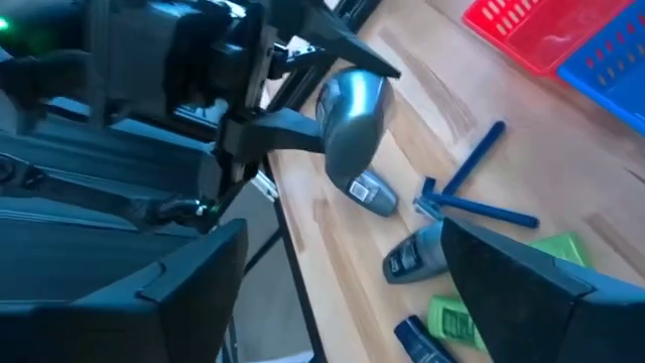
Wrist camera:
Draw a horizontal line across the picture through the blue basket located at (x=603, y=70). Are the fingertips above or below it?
In the picture, the fingertips are below the blue basket located at (x=603, y=70).
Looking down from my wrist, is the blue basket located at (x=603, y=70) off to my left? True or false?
false
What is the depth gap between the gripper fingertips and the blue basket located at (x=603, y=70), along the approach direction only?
About 6.3 inches along the axis.
